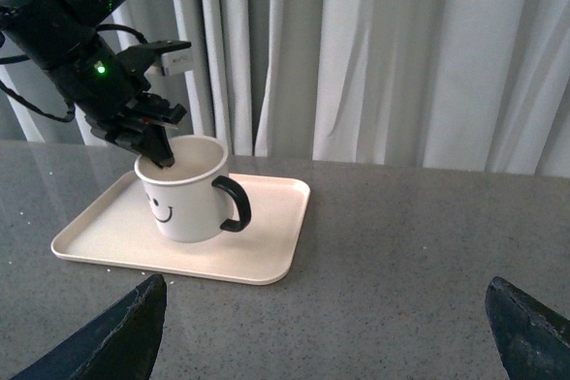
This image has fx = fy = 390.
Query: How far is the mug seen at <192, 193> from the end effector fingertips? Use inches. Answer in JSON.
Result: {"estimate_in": 12.9}
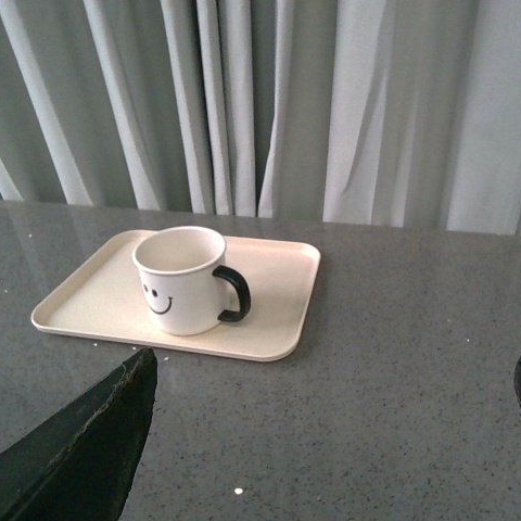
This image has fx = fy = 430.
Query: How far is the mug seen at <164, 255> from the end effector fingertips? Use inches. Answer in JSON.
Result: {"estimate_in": 16.5}
